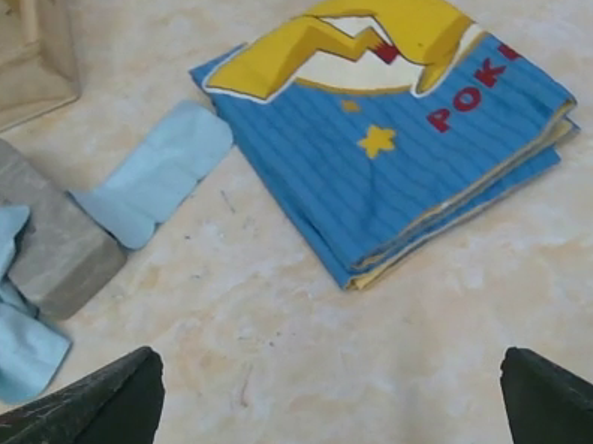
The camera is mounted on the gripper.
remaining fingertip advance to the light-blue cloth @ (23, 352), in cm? 12.9 cm
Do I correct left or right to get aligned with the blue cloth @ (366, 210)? right
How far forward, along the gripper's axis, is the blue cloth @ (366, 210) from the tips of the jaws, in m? 0.192 m
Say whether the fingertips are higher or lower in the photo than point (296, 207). lower
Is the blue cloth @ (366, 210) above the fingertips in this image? yes
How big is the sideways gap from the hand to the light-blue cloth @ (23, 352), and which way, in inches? left: 8.3 in
